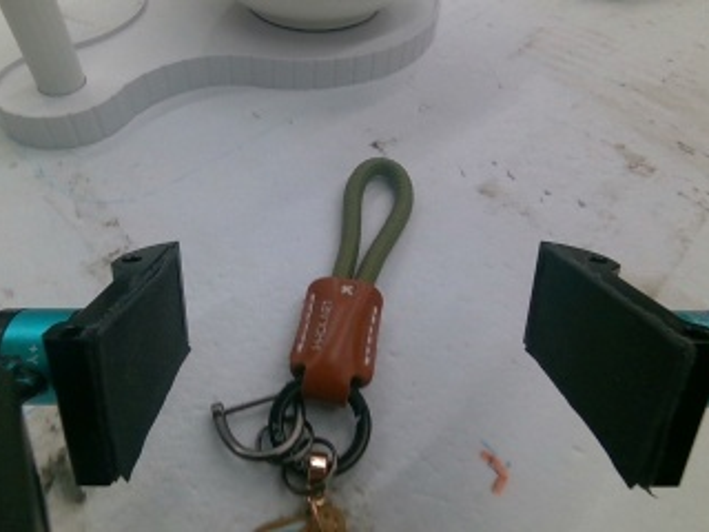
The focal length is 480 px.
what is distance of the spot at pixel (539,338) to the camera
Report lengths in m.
Somewhere near 0.11 metres.
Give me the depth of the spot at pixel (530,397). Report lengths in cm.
15 centimetres from the camera.
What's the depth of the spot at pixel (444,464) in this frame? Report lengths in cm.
That's 13 centimetres.
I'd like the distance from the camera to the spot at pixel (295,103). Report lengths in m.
I'd estimate 0.23 metres.
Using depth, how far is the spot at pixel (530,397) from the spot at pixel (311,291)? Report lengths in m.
It's about 0.07 metres.
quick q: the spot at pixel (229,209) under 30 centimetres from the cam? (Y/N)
Y.
